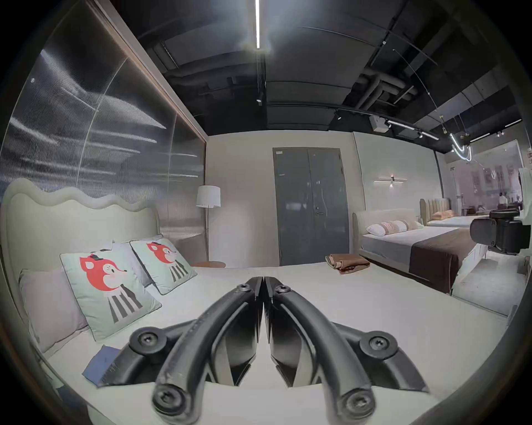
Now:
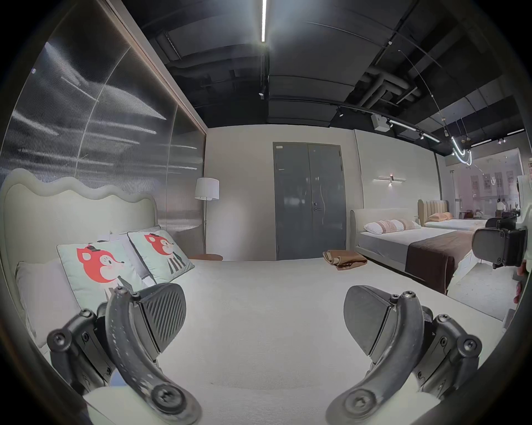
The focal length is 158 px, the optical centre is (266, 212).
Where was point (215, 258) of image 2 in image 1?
[218, 265]
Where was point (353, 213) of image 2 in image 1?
[355, 215]
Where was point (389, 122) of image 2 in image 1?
[387, 122]
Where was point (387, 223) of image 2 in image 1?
[389, 224]
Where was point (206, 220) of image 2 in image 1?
[208, 227]
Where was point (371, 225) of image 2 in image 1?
[373, 227]
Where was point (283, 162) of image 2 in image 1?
[283, 167]
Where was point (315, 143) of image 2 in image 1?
[314, 147]
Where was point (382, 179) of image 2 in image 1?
[383, 180]
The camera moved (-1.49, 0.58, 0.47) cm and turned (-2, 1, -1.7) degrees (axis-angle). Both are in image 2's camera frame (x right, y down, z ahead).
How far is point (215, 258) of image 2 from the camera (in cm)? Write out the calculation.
Match in image 1: (218, 265)
Lens distortion: small
Corrected for the turn = (218, 265) rotated by (2, -1, 1.7) degrees = (214, 258)
Parallax in x = 214 - 215 = -1 px, too small to triangulate
Estimated depth: about 184.3 cm
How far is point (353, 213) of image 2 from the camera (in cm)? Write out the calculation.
Match in image 1: (355, 215)
Lens distortion: too large to triangulate
Estimated depth: about 282.9 cm
